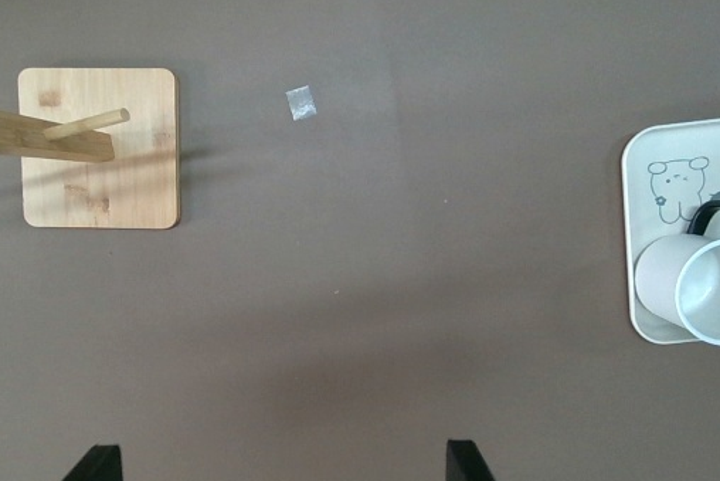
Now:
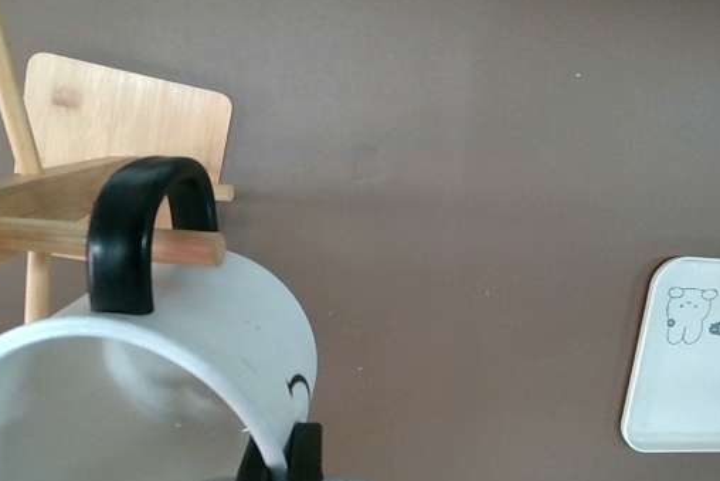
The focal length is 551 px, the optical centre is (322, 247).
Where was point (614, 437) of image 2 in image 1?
[628, 332]
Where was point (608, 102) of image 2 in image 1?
out of view
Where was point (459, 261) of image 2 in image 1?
[410, 174]
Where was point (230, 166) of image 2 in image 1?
[186, 129]
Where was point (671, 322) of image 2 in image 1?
[660, 200]
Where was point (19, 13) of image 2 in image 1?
[8, 43]
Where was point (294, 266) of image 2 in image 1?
[256, 204]
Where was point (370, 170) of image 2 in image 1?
[306, 107]
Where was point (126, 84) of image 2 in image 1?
[91, 78]
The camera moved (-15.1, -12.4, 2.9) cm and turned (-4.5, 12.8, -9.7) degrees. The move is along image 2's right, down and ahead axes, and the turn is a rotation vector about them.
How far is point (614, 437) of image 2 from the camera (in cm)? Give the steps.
Same point in image 1: (628, 332)
Lens distortion: small
With the camera's turn undone = (628, 332) rotated by (4.5, -12.8, 9.7) degrees = (468, 318)
Disparity in x = 468 - 614 = -146 px
Pixels from centre = 468 - 322 = 146 px
Depth = (focal length * move right - pixels from centre * move ahead) / disparity = (551 * (-15.1) - 146 * 2.9) / (-146) = (-8320.1 - 423.4) / (-146) = -8743.5 / (-146) = 59.9 cm
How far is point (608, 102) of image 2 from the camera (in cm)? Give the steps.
Same point in image 1: out of view, so can't triangulate
Depth by eye ~ 51.8 cm
